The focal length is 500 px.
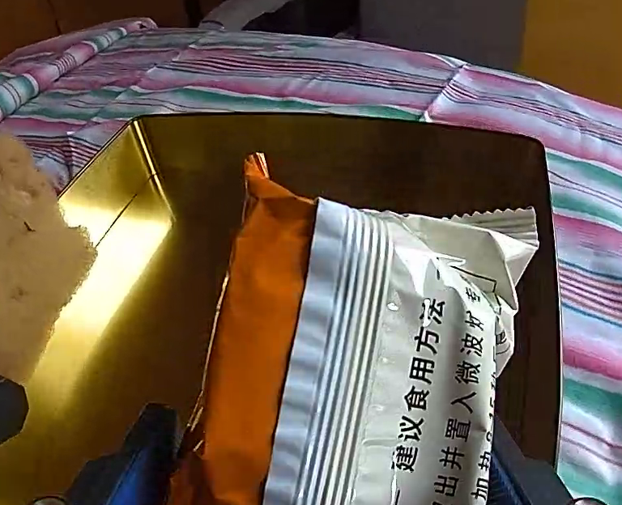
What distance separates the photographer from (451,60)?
443mm

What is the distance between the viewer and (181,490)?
88 mm

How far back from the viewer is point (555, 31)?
2.567 ft

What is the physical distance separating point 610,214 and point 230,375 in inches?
11.24

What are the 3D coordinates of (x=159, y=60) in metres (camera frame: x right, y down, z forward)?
(-0.186, -0.239, 0.565)

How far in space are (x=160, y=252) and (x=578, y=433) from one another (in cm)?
26.1

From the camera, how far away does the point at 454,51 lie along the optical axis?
0.931 metres

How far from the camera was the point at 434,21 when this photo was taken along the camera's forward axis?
3.034 ft

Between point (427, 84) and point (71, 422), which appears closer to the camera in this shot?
point (71, 422)

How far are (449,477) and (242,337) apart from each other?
4.5cm

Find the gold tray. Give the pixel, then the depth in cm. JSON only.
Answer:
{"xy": [125, 227], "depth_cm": 32.4}

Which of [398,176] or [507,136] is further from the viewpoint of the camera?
[398,176]

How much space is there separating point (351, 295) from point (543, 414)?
11.0cm

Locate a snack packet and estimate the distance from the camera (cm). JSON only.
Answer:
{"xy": [368, 397], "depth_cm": 8.3}

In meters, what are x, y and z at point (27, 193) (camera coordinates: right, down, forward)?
(-0.081, -0.018, 0.126)

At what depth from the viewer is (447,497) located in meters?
0.078

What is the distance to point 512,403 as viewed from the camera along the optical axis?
0.631 ft

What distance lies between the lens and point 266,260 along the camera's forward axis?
0.093m

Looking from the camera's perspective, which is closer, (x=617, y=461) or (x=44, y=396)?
(x=617, y=461)
